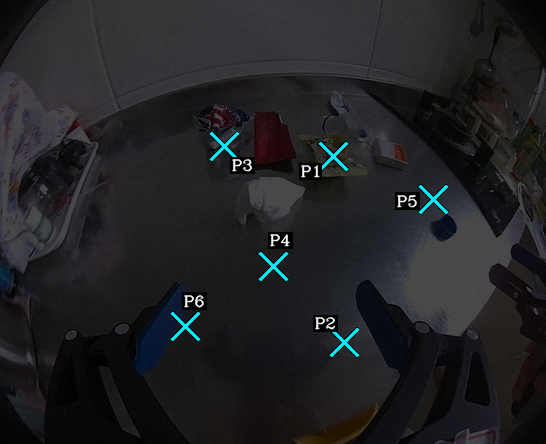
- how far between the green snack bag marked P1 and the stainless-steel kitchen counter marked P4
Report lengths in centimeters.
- 13.6 centimeters
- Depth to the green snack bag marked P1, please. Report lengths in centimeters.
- 21.7 centimeters
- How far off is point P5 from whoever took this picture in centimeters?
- 24.3 centimeters
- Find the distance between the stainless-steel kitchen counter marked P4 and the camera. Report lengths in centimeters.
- 19.0 centimeters
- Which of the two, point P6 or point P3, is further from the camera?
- point P3
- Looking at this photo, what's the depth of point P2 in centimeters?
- 15.1 centimeters
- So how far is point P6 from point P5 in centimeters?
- 35.3 centimeters
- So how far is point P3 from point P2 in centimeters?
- 28.9 centimeters
